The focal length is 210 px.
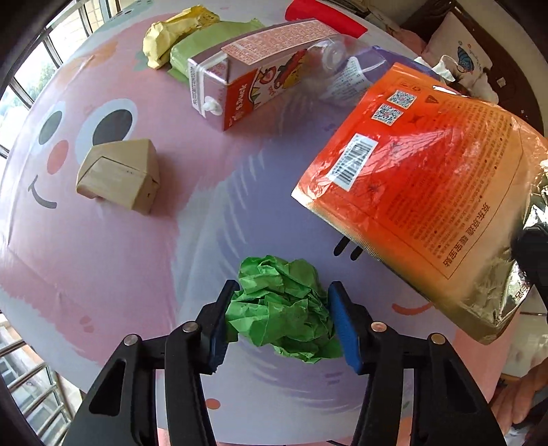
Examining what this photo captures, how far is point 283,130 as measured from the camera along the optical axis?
160mm

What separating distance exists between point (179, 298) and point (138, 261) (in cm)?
3.9

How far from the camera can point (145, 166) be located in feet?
0.36

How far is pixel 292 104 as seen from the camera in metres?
0.17

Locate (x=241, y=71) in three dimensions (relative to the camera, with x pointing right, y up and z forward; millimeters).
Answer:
(-26, 103, 102)

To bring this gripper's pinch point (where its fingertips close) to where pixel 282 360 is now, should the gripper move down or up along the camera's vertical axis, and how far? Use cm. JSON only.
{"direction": "down", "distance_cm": 6.0}

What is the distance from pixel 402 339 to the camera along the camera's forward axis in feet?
0.21

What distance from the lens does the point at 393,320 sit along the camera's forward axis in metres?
0.17

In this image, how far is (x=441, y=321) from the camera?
193 mm

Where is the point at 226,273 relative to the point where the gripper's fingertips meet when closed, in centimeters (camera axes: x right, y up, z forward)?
(-3.7, 0.9, 0.7)

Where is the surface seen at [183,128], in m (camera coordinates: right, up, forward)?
(-0.078, 0.084, 0.139)

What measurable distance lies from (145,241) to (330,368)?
0.17 meters

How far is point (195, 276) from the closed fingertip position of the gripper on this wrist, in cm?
5.9

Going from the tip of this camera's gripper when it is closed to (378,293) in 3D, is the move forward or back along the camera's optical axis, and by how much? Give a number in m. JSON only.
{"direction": "forward", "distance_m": 0.037}

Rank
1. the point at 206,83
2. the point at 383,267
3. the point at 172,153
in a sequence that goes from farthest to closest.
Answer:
the point at 383,267
the point at 172,153
the point at 206,83

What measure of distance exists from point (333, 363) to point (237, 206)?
5.82 inches

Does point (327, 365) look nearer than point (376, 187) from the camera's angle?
No

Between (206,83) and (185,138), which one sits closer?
(206,83)

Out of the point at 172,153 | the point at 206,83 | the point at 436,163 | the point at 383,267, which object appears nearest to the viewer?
the point at 436,163

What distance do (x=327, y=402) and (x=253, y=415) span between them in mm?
68

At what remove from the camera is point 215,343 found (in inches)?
2.66

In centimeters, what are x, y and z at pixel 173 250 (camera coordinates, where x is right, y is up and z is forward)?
(-7.4, -1.1, 12.9)

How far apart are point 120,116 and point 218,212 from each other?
0.442 ft

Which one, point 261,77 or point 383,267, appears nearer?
point 261,77

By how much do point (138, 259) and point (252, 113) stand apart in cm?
14.4

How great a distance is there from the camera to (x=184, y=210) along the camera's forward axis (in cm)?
13.4

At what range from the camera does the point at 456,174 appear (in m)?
0.06
